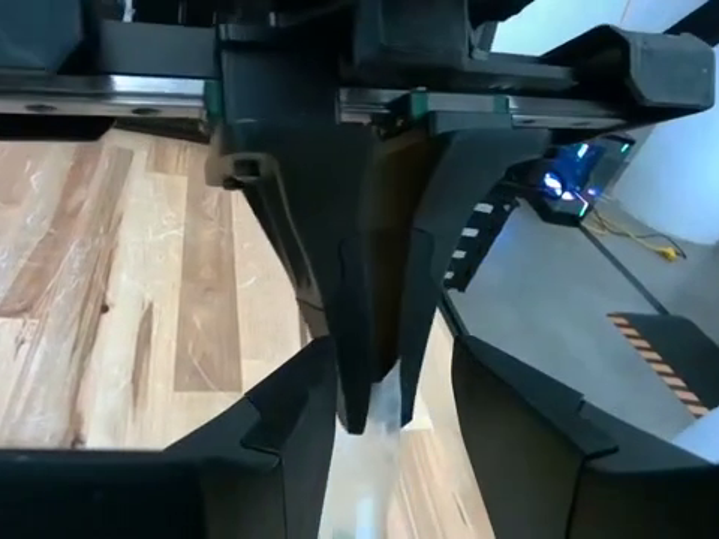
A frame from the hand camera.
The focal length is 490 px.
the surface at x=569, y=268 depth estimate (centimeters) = 224
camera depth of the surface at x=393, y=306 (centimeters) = 12
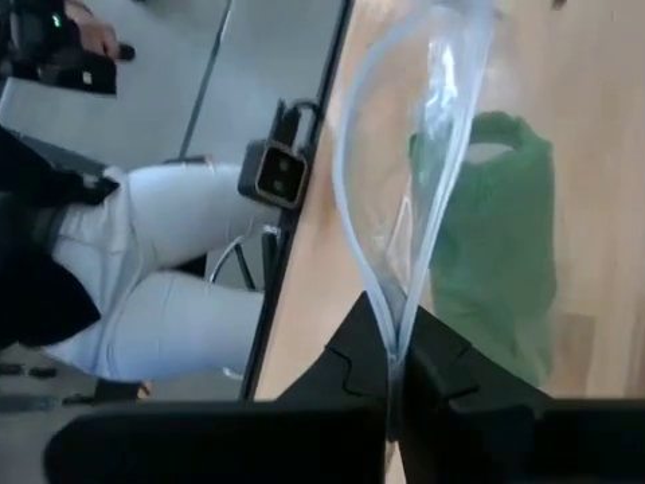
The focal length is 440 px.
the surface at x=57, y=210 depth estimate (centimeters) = 70
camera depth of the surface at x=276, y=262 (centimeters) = 38
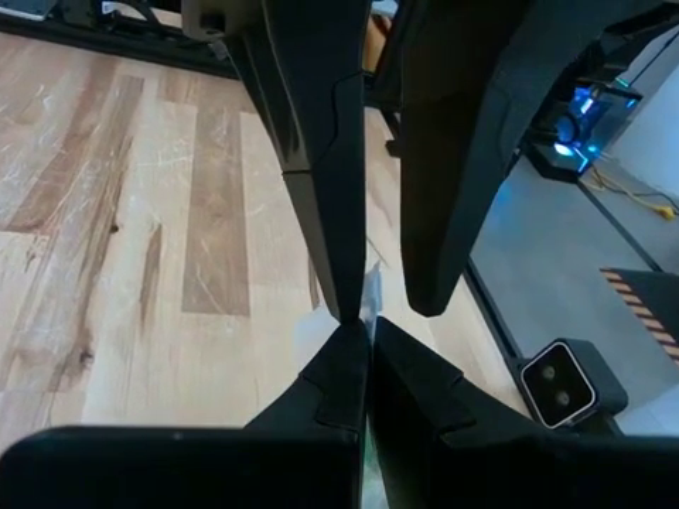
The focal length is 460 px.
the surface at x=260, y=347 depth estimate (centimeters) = 28
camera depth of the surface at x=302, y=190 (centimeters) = 10
